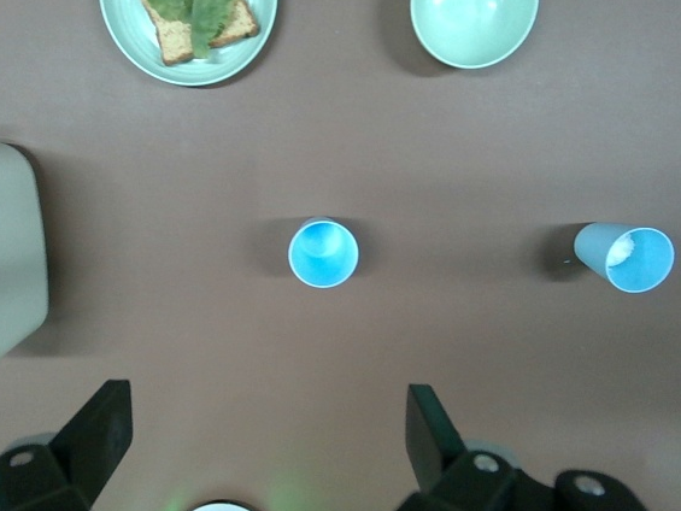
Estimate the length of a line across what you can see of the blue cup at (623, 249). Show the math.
Actual span: about 7.6 cm
Edge pixels: (619, 288), (627, 225)
Span in pixels = sqrt((627 - 619)^2 + (288 - 225)^2) = 64 px
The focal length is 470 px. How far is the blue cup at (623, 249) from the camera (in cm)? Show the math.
Distance from the camera = focal length * actual span / span in pixels = 470 * 7.6 / 64 = 55.8 cm
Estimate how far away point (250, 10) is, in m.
0.526
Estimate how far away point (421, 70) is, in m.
0.559
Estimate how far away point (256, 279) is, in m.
0.617
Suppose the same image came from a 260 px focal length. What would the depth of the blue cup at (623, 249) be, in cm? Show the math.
Distance from the camera = focal length * actual span / span in pixels = 260 * 7.6 / 64 = 30.9 cm
